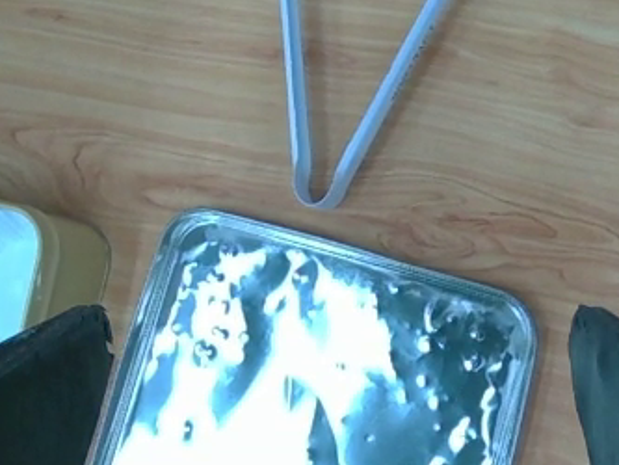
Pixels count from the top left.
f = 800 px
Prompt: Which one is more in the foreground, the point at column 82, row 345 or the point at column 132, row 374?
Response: The point at column 82, row 345.

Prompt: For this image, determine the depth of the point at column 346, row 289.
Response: 38.1cm.

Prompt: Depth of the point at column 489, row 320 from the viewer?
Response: 36.2cm.

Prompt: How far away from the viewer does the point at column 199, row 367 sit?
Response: 39.6cm.

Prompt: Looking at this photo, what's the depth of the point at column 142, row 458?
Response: 39.8cm.

